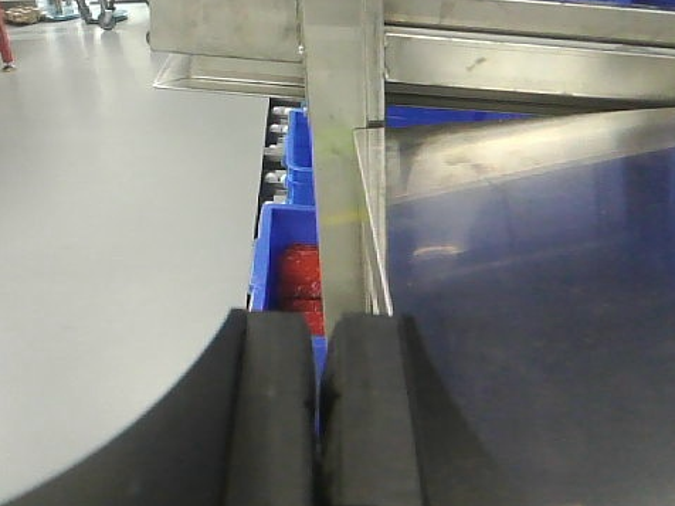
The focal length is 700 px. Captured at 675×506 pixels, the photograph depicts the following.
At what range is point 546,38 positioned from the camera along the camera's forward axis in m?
0.598

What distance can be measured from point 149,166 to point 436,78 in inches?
74.25

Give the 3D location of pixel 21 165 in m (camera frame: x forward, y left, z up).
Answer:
(2.368, 1.078, 0.300)

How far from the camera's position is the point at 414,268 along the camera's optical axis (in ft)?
1.308

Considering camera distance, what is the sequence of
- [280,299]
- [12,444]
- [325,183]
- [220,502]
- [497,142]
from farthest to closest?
[12,444] > [280,299] > [325,183] > [497,142] > [220,502]

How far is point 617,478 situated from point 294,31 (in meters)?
0.429

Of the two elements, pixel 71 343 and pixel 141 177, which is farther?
pixel 141 177

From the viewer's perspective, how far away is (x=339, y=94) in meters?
0.566

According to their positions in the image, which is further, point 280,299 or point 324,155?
point 280,299

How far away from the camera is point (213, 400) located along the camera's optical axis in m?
0.091

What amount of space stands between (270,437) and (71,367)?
1490 mm

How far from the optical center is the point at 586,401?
0.999 feet

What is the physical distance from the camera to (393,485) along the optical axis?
79 millimetres

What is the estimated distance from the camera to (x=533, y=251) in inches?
16.29

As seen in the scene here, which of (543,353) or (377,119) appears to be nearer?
(543,353)

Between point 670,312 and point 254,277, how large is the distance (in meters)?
0.728

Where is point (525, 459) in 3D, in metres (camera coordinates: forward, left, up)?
(0.278, -0.071, -0.078)

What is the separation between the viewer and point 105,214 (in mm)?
2033

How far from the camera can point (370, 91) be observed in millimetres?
570

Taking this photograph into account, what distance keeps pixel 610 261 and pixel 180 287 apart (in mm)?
1394

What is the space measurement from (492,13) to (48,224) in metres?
1.693

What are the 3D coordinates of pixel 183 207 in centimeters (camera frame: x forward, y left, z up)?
(206.0, 45.1, 13.3)

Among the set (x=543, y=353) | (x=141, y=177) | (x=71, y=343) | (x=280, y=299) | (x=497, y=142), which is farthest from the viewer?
(x=141, y=177)
